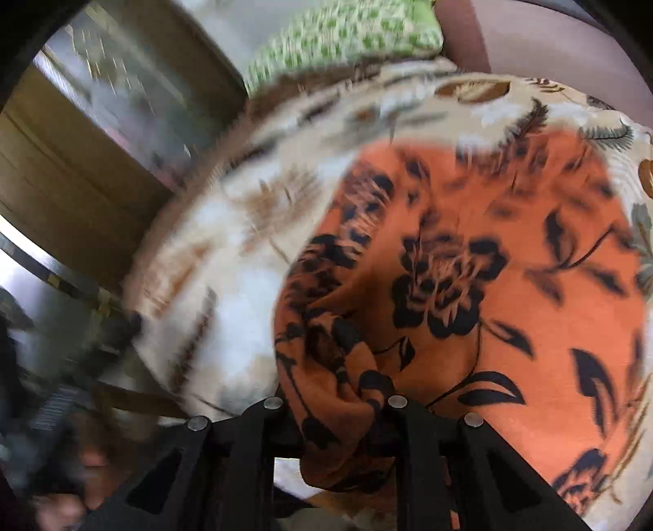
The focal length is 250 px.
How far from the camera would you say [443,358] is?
0.10m

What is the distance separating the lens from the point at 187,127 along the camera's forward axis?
688mm

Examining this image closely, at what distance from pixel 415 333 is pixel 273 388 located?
118mm

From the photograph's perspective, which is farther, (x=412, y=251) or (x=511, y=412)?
(x=412, y=251)

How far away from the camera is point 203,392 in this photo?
0.20m

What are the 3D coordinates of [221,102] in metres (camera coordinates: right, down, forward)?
(-0.448, -0.757, 0.749)

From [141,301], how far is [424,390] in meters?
0.43

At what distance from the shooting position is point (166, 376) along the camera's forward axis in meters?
0.24

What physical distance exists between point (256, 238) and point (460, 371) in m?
0.23

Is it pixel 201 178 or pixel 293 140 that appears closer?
pixel 293 140

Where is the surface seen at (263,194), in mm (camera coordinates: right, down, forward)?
(-90, -121, 306)

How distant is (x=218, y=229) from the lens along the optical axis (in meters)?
0.31

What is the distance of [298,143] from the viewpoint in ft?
1.12

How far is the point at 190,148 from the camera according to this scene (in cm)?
73.2

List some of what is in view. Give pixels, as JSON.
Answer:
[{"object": "garment", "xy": [469, 266]}]

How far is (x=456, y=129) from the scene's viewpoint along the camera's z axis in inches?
9.17

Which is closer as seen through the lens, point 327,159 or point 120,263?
point 327,159

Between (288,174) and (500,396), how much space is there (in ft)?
1.06
